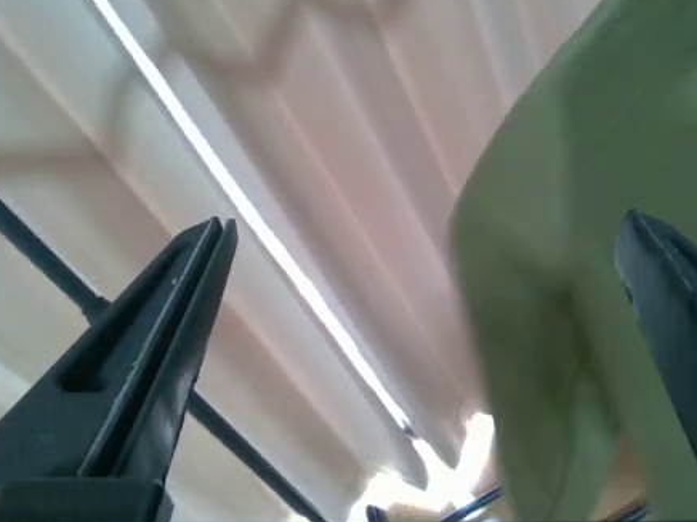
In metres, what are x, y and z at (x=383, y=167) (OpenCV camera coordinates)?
(0.048, -0.129, 0.712)

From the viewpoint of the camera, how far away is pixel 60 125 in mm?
612

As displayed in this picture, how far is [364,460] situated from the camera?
1.098m

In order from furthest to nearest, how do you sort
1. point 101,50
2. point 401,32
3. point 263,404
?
point 263,404 → point 401,32 → point 101,50

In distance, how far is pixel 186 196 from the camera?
0.671m

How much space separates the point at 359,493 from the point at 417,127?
2.642 ft

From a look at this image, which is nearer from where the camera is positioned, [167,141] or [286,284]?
[167,141]

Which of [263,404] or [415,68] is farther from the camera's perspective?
[263,404]

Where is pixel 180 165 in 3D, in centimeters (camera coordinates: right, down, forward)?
(-20.2, -11.5, 63.6)

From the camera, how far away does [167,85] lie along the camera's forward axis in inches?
22.79

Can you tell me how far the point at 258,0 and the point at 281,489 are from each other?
62.4cm

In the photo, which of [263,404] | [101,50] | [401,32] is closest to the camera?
[101,50]

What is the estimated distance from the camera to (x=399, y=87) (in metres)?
0.703

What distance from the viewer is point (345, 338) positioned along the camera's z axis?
2.779 ft

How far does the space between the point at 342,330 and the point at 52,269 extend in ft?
1.471

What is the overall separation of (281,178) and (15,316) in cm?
38.0

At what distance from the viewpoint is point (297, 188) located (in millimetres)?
710

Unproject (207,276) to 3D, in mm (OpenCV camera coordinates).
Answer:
(-36, 4, 134)

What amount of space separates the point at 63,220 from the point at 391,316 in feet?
1.660

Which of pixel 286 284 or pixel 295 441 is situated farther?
pixel 295 441

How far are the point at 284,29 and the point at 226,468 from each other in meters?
0.762

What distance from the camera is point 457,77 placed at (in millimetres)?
708

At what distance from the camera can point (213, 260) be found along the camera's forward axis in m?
0.139
